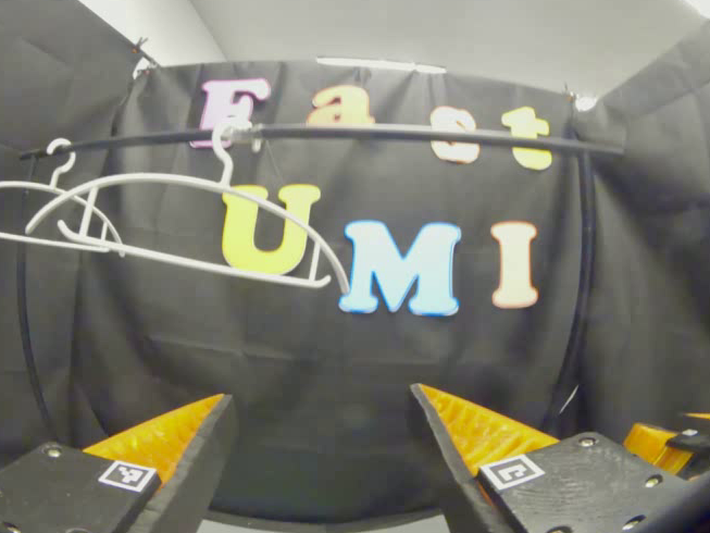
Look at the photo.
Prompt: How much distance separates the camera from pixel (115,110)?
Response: 103.3 centimetres, roughly.

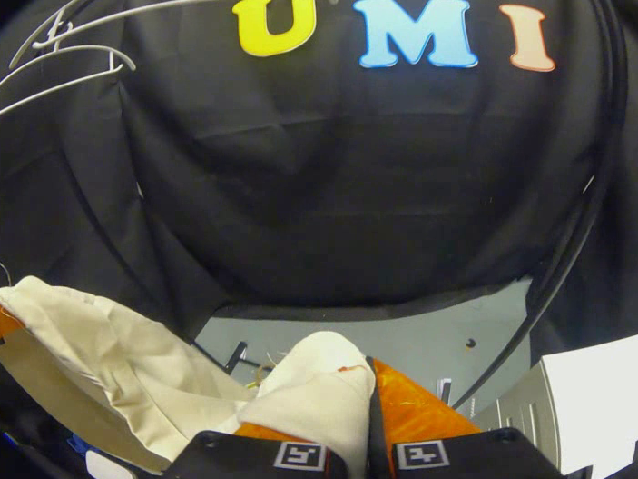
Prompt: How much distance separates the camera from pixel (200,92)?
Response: 77.7 centimetres, roughly.

